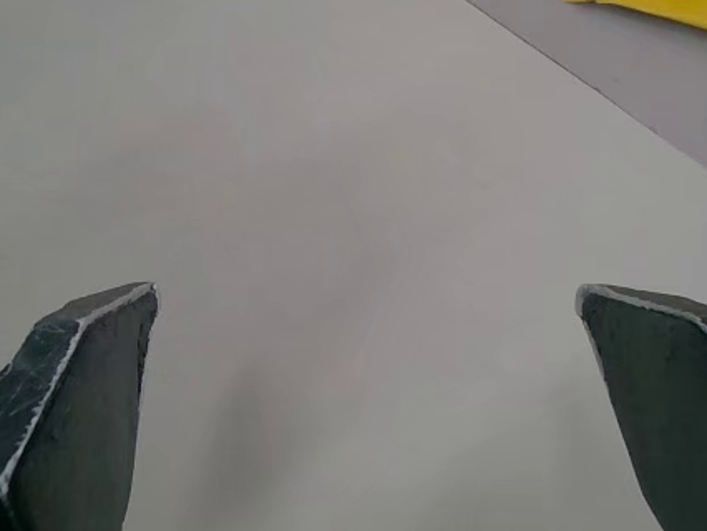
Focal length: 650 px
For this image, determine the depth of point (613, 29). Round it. 9 inches
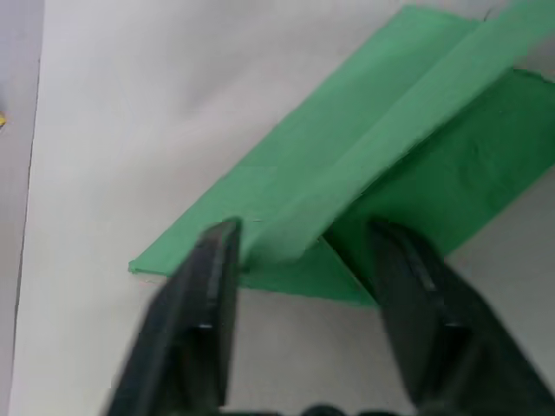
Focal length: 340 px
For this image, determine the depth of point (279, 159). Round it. 5 inches
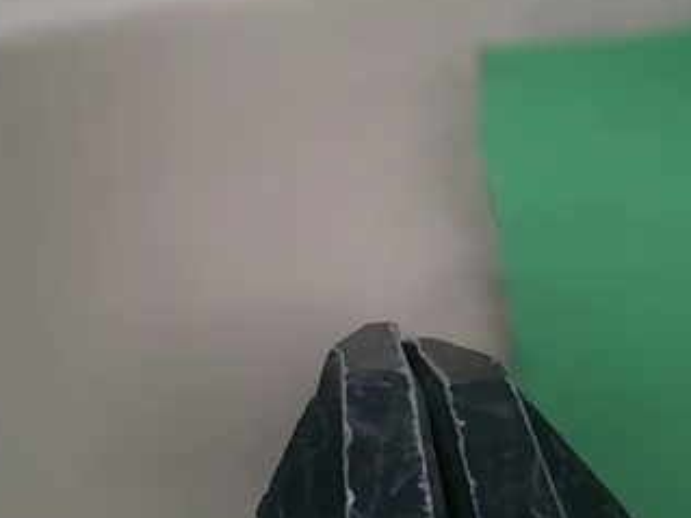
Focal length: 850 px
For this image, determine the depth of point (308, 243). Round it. 5 inches
